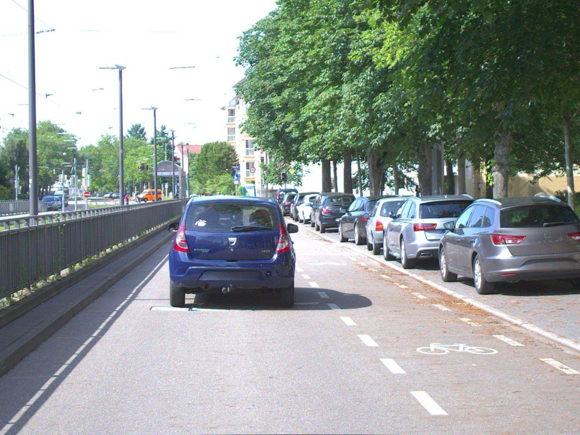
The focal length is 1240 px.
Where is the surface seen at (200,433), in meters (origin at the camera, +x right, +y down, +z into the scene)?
(-0.58, 1.39, 8.05)

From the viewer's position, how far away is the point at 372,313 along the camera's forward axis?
1615 centimetres

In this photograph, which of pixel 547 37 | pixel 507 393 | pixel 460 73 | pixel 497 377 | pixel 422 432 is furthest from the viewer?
pixel 460 73

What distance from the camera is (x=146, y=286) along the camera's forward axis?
19.9 meters

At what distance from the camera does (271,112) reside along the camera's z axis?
79.1 m

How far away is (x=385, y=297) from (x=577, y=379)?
825cm

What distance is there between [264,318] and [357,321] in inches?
47.9

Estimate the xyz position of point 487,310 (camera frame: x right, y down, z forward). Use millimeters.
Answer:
(2679, 1251, 16865)

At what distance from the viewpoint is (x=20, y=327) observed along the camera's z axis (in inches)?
510

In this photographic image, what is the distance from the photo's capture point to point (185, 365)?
11.2 meters

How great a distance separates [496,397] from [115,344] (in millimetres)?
4558

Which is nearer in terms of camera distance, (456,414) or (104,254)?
(456,414)

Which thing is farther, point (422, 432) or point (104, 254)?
point (104, 254)

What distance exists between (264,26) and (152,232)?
44.5m

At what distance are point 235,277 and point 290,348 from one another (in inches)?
143

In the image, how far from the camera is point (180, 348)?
12.4 m

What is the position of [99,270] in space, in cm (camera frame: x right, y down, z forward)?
(-323, 90, 2109)

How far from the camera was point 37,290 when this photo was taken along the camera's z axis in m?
15.5

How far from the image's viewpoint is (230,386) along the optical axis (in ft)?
32.8

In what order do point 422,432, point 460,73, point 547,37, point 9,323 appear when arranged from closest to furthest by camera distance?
1. point 422,432
2. point 9,323
3. point 547,37
4. point 460,73

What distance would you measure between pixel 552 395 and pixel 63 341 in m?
5.40

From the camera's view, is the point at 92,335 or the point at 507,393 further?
the point at 92,335

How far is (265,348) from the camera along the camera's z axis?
489 inches
